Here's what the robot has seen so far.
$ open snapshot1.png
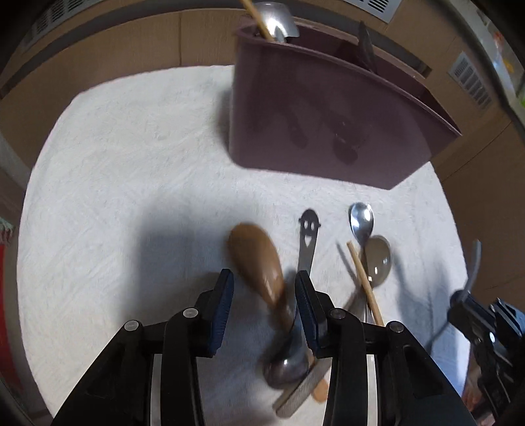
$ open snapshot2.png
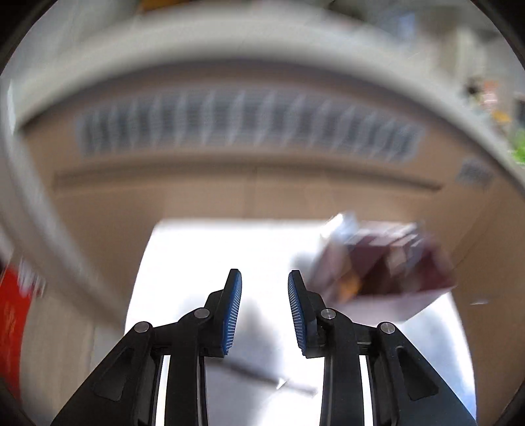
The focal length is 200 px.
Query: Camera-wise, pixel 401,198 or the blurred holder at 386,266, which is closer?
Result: Looks like the blurred holder at 386,266.
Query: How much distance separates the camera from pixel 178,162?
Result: It's 26.8 cm away.
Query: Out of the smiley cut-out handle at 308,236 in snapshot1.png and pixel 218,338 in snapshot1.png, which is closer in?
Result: That would be pixel 218,338 in snapshot1.png.
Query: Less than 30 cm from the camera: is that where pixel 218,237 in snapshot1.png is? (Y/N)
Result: Y.
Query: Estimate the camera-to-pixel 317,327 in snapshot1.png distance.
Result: Looks like 6.9 cm.
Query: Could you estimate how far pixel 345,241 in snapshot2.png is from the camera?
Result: About 20.0 cm.
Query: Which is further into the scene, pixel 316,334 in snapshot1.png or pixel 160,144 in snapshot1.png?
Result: Pixel 160,144 in snapshot1.png.
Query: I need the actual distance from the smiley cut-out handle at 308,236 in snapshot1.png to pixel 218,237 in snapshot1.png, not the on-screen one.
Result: They're about 6.5 cm apart.
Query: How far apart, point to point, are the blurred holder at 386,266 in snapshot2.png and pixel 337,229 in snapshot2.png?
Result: It comes to 9.7 cm.
